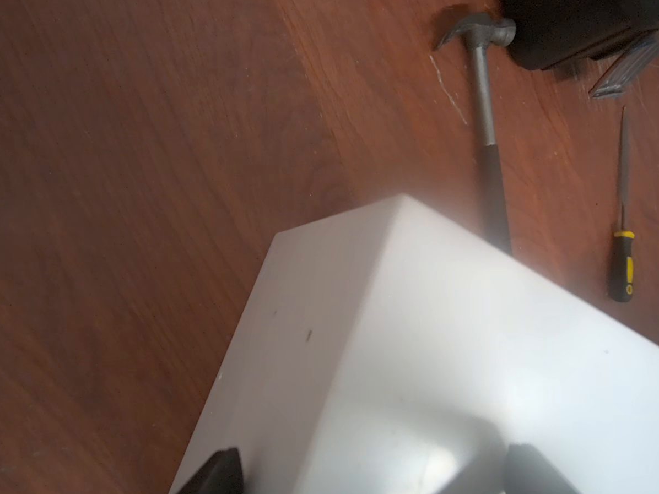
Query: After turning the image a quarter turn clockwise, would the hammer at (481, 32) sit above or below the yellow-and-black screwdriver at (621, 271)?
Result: above
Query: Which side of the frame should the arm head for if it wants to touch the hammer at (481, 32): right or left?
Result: right
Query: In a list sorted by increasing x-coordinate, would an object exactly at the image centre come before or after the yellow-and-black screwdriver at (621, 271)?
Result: before
